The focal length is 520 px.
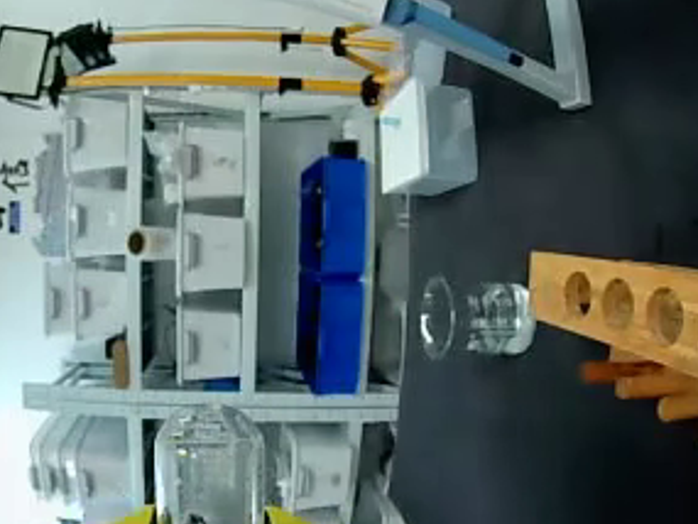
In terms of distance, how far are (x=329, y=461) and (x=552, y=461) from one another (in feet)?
5.180

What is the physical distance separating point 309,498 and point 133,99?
1599 millimetres

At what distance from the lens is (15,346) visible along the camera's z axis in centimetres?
209.2

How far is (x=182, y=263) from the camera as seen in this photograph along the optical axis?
5.430 ft

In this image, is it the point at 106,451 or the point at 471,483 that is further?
the point at 106,451

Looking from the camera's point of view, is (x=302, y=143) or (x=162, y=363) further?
(x=302, y=143)

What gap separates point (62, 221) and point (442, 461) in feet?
7.007

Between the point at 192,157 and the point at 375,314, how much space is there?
1.008 m

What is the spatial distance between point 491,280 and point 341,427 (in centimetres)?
163.3

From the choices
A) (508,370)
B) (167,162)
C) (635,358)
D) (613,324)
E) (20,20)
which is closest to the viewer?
(613,324)

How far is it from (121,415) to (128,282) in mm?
503

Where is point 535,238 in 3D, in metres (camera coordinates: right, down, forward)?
(0.157, -0.022, 0.414)

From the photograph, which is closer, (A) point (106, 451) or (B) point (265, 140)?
(A) point (106, 451)

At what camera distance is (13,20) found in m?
2.011

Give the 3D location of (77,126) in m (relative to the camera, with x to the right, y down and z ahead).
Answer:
(-0.938, -0.517, 1.625)

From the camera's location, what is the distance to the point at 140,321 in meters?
1.741

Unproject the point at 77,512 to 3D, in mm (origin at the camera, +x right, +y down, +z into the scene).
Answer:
(-1372, 1315, 2191)

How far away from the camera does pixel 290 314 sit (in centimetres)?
237.2

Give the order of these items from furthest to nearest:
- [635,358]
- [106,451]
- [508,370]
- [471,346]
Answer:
[106,451] → [508,370] → [471,346] → [635,358]

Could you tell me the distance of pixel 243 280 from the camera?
1.748 meters

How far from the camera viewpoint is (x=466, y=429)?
0.514 metres

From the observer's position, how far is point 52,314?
1.749m

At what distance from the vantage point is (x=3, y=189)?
2050 mm
